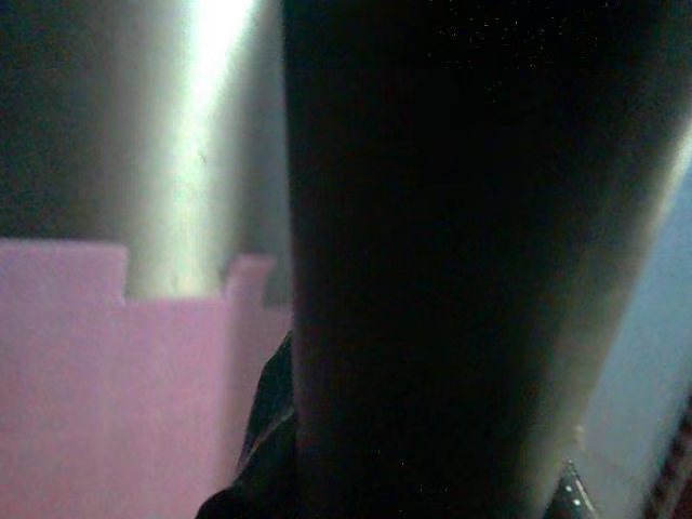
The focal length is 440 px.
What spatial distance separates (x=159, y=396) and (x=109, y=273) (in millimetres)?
90

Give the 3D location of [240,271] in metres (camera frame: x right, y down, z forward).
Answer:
(-0.073, 0.011, 0.303)

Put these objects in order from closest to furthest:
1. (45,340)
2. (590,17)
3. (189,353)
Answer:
(590,17)
(45,340)
(189,353)

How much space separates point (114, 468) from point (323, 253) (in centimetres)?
29.1

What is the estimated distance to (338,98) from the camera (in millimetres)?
48

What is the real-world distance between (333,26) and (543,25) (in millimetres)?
21

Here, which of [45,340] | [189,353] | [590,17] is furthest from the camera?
[189,353]

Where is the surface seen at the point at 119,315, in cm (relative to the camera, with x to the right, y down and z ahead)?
(-13.2, 3.5, 25.4)

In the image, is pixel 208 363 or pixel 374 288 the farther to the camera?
pixel 208 363

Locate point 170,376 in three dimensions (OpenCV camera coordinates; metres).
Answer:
(-0.114, 0.079, 0.283)

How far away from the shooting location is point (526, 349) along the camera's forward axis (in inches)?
2.16

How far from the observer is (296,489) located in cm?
6.1

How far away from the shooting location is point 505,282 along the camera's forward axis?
0.169ft

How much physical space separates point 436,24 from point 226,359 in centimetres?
29.9

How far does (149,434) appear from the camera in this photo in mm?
283

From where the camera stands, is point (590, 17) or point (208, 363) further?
point (208, 363)

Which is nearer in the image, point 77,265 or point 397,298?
point 397,298

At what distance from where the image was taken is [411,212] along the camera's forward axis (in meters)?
0.050

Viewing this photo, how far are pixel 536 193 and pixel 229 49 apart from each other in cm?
26.7

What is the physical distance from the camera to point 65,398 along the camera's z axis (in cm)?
24.4

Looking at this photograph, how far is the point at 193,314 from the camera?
28.5 centimetres

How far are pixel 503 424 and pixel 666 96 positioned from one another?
4.4 centimetres

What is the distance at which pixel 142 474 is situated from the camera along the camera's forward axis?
0.937ft
